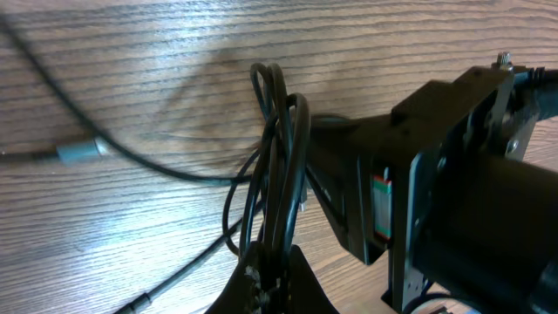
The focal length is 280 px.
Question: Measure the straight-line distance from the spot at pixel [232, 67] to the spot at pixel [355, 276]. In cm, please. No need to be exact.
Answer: 30 cm

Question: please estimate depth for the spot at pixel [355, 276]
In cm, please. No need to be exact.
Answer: 36 cm

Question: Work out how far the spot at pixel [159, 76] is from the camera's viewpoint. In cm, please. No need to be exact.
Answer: 19 cm

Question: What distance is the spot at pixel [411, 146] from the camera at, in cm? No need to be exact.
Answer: 8 cm

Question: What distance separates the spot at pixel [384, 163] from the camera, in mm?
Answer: 86 mm

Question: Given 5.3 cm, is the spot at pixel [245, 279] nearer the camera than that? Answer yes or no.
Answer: no

